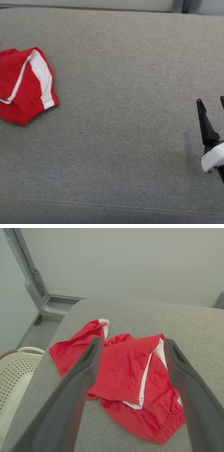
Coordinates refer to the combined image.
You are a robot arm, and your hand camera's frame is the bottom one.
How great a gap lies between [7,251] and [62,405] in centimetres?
72.2

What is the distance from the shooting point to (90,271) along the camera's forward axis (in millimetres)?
752

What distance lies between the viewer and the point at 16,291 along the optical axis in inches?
25.67

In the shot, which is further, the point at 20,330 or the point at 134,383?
the point at 20,330

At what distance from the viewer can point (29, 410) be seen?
28.8 centimetres

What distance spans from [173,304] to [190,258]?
1.074ft

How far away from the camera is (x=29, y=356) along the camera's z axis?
2.085 feet

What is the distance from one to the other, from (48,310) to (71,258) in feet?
0.972

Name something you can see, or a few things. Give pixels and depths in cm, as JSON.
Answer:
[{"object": "garment", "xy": [122, 367], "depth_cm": 27.2}]

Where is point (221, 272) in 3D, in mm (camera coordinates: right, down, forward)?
(495, -306, 618)

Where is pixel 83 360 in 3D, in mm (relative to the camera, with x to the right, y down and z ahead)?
(-15, 11, 86)

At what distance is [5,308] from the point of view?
2.003 ft

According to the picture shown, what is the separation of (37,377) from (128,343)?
20.1 centimetres

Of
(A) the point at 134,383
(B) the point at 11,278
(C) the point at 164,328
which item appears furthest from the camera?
(B) the point at 11,278

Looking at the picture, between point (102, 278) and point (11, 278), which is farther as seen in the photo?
point (102, 278)

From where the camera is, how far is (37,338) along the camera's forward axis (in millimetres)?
825

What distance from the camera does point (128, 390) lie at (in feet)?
0.824

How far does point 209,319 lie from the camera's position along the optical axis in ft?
1.272
